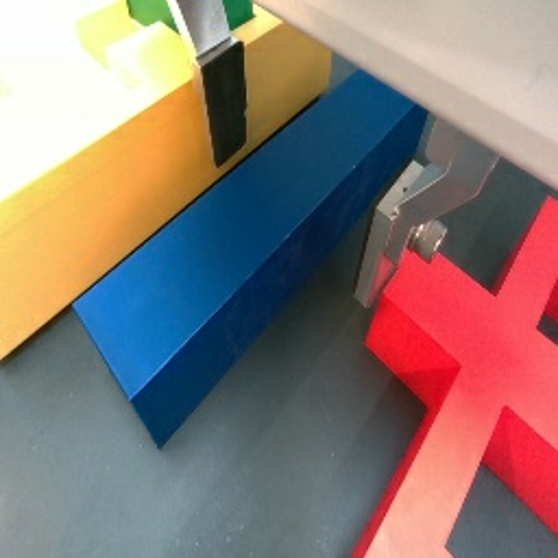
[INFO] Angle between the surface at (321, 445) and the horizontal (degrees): 0 deg
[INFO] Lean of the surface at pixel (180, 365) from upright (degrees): 0 deg
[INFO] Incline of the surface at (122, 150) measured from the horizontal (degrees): 88 deg
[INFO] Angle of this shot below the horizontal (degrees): 53 deg
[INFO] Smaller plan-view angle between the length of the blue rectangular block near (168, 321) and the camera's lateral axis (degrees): 47 deg
